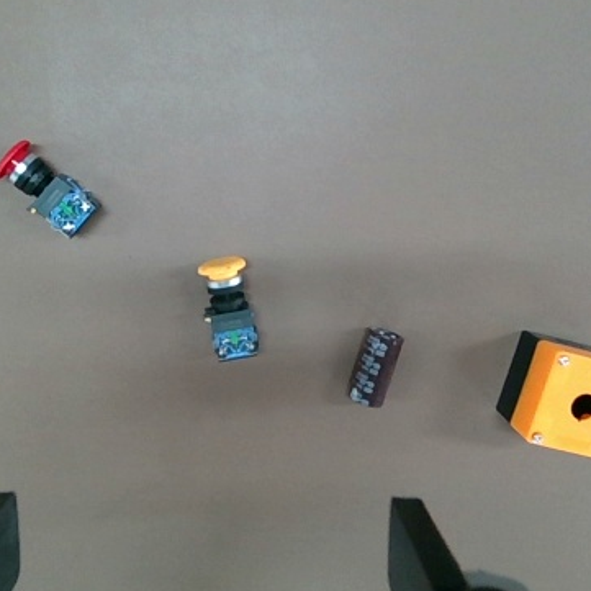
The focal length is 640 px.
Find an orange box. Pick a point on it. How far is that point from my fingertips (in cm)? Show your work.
Where the fingertips would meet: at (209, 513), depth ≈ 16.4 cm
Orange box: at (568, 393), depth ≈ 48.7 cm
Forward = object depth - fingertip depth = 48.7 - 16.4 = 32.3 cm
Right of the fingertips ≈ 25.6 cm
Down from the fingertips ≈ 2.6 cm
Distance = sqrt(forward^2 + right^2 + down^2) = sqrt(32.3^2 + 25.6^2 + 2.6^2) = 41.3 cm
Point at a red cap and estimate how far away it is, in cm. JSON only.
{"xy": [23, 148], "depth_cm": 48.3}
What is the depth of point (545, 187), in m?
0.52
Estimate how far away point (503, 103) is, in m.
0.50
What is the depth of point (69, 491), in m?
0.56
